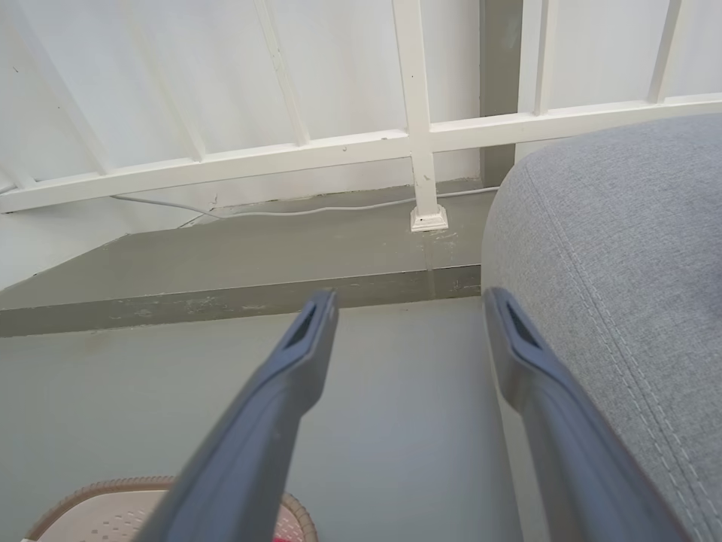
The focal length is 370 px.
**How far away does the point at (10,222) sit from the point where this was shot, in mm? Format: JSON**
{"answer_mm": 792}

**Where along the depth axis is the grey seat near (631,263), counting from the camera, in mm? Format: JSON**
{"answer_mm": 191}

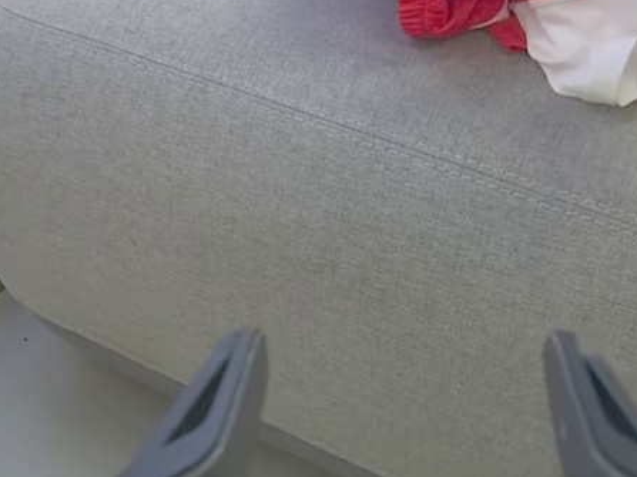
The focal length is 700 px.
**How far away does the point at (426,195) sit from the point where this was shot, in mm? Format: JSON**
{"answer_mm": 325}

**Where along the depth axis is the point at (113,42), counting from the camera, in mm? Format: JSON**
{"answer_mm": 392}

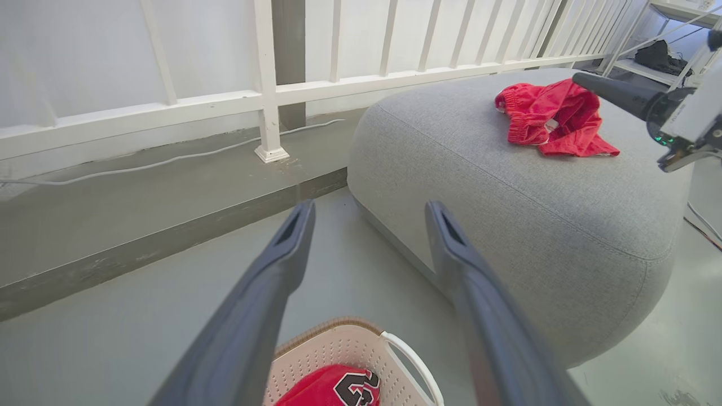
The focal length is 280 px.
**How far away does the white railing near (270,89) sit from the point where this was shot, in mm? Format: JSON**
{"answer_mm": 645}

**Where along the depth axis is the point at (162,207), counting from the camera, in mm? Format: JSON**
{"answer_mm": 570}

